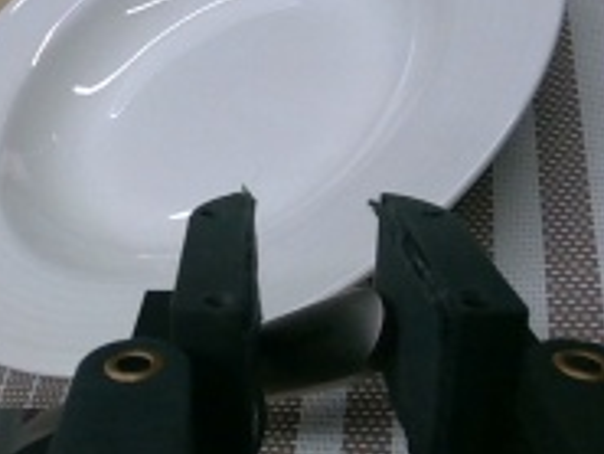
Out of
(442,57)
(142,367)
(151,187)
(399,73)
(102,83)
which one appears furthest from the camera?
(102,83)

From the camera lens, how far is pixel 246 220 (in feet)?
0.314

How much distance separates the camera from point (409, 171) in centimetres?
16.2

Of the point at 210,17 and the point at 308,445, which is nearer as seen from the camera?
the point at 308,445

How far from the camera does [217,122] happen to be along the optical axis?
235mm

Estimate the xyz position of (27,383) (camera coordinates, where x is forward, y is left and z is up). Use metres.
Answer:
(0.208, 0.082, -0.047)

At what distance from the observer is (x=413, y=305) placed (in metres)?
0.087

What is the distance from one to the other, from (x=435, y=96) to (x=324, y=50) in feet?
0.225

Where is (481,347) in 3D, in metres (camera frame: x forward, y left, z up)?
(0.077, -0.019, -0.013)

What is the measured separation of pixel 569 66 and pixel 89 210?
152 millimetres

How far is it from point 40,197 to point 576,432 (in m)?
0.199

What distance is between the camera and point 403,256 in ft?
0.301

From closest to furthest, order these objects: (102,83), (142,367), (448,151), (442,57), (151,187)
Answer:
(142,367) → (448,151) → (442,57) → (151,187) → (102,83)

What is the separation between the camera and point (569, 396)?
2.72 inches

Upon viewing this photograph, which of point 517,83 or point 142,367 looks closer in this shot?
point 142,367

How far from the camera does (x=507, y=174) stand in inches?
7.52

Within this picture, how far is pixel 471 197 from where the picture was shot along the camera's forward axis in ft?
0.625

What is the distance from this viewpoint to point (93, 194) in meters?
0.234

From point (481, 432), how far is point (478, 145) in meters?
0.086

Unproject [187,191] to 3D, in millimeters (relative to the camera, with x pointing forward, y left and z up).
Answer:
(222, 36, 11)

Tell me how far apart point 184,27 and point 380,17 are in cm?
8.0

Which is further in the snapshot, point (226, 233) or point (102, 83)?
point (102, 83)

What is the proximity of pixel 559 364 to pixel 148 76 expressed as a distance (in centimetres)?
21.6
